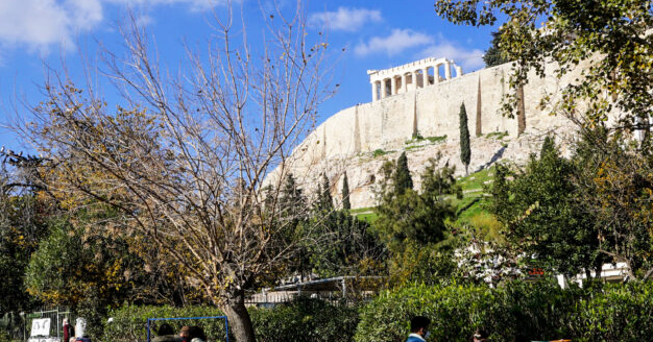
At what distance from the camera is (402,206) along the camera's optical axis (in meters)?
60.6

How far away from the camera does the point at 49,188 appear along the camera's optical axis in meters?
17.9

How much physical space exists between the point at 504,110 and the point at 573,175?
19.0 meters

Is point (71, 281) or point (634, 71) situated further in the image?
point (71, 281)

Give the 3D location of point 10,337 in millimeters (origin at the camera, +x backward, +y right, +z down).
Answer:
(-29684, -10898, 5779)

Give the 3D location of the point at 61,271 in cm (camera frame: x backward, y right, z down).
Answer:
(-2509, -773, 295)

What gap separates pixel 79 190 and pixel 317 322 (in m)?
5.07

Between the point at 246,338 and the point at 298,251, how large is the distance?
160 inches

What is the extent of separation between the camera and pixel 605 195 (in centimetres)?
2703

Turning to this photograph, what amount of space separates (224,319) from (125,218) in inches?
129

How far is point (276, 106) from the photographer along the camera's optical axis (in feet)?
52.3

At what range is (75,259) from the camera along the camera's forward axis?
989 inches

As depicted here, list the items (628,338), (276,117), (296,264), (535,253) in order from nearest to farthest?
(628,338) → (276,117) → (296,264) → (535,253)

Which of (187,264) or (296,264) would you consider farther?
(296,264)

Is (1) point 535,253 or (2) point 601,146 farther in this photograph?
(1) point 535,253

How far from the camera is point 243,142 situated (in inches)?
631

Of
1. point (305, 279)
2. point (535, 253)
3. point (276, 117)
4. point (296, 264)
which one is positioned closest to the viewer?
point (276, 117)

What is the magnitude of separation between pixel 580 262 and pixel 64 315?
24.1m

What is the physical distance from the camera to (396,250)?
46.3m

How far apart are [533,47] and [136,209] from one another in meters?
8.04

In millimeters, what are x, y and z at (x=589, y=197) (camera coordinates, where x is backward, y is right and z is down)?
(-30209, 8585, 839)

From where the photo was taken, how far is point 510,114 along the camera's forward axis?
53.1 ft

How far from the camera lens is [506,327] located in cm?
1280
